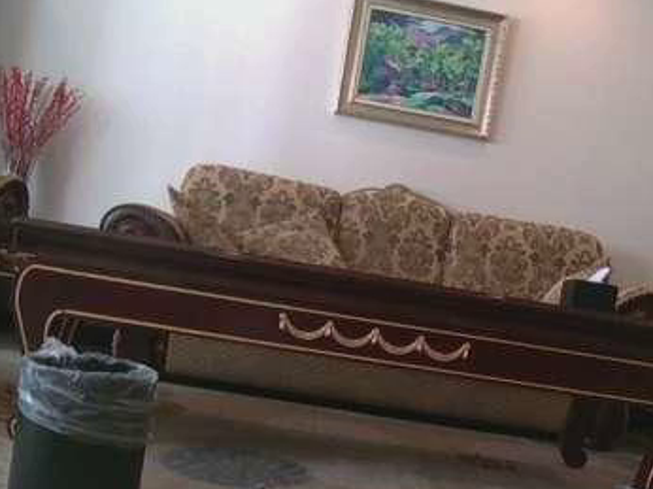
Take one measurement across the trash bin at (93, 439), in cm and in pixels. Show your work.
True size: about 20.6 cm
Endpoints: (15, 429), (144, 447)
Size in pixels = sqrt((144 - 15)^2 + (447 - 429)^2) = 130 px
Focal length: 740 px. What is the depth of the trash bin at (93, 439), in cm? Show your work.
Depth = focal length * true size / size in pixels = 740 * 20.6 / 130 = 117.3 cm
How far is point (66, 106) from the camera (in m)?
3.616
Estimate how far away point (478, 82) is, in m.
3.797
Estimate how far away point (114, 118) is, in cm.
369.7
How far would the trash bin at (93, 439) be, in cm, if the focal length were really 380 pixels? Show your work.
Depth = focal length * true size / size in pixels = 380 * 20.6 / 130 = 60.2 cm
